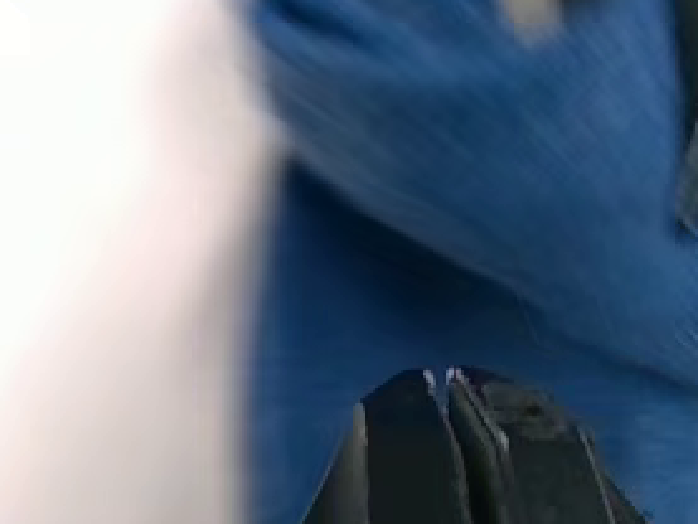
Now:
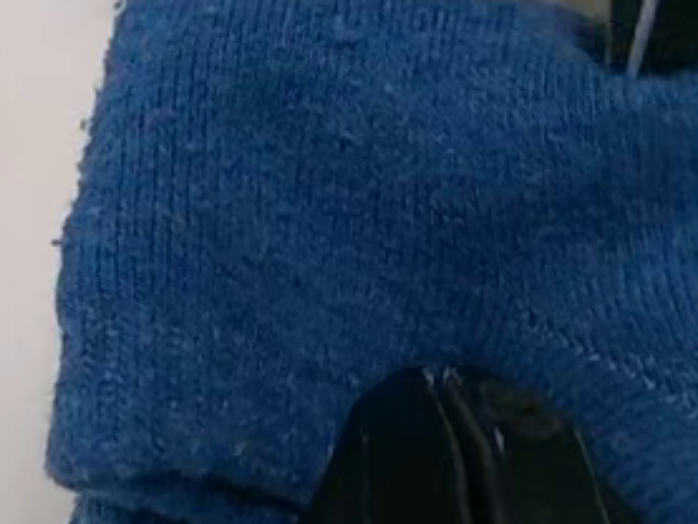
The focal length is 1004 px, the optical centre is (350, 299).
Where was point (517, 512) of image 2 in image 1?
on the gripper
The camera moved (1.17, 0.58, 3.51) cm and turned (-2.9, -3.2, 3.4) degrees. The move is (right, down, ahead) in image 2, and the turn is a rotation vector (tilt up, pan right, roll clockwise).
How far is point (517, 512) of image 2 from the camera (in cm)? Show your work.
Same point in image 1: it moves with the camera, so can't triangulate
Estimated depth ≈ 7.0 cm
